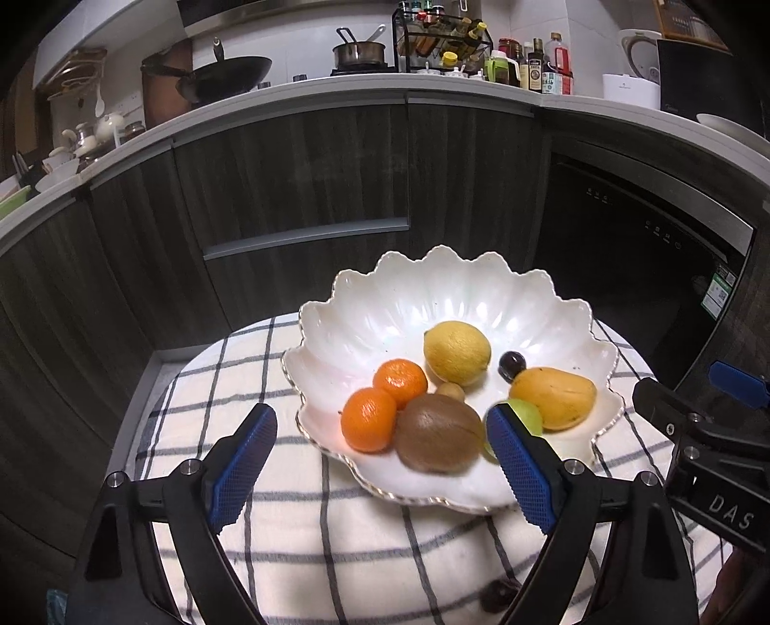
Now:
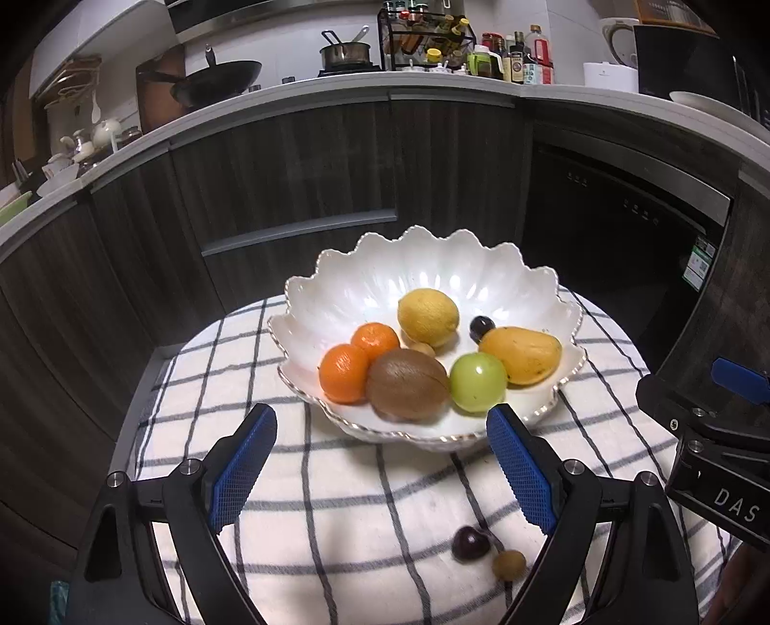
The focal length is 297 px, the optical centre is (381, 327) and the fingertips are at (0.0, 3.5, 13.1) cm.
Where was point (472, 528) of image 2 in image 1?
[502, 582]
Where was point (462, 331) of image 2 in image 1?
[491, 368]
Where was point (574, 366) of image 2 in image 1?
[612, 417]
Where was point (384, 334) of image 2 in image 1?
[412, 375]
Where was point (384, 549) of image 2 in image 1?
[410, 603]
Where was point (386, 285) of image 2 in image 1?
[409, 312]
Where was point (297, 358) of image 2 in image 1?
[315, 400]
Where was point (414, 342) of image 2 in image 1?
[443, 382]
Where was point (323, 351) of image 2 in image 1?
[344, 392]
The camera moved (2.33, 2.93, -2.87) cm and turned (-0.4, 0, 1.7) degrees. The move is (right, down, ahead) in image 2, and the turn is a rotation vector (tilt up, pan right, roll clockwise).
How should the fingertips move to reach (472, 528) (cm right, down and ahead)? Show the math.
In image 1: (502, 582)
Lens distortion: too large to triangulate
Estimated depth ≈ 15.2 cm
Right of the camera ≈ 5.9 cm
Down from the camera ≈ 13.0 cm
From the fingertips = (right, down, depth) − fingertips = (5.9, 13.0, 15.2) − (0.0, 3.5, 13.1) = (5.9, 9.5, 2.1) cm
Between the fingers? no
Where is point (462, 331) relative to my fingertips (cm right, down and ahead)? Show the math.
In image 1: (491, 368)
Lens distortion: small
With the camera's turn undone = (491, 368) rotated by (0.4, 0, -1.7) degrees = (492, 363)
Parallax in y = 363 − 331 = 32 px
Pixels from centre = 363 − 327 = 36 px
Depth = (focal length × move down − pixels from centre × move ahead) ÷ parallax = (297 × 2.93 − 36 × (-2.87)) ÷ 32 = (870.21 − (-103.32)) ÷ 32 = 973.53 ÷ 32 = 30.4 cm
Right of the camera ≈ 8.5 cm
Down from the camera ≈ 0.5 cm
From the fingertips = (right, down, depth) − fingertips = (8.5, 0.5, 30.4) − (0.0, 3.5, 13.1) = (8.5, -3.0, 17.3) cm
Between the fingers? no
